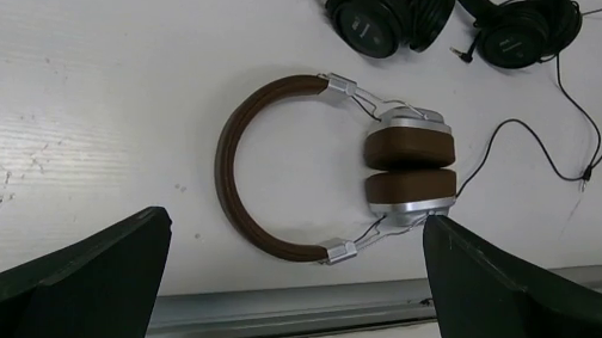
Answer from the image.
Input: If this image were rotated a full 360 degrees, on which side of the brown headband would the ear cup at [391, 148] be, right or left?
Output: right
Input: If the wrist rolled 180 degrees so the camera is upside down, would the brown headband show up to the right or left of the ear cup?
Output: right
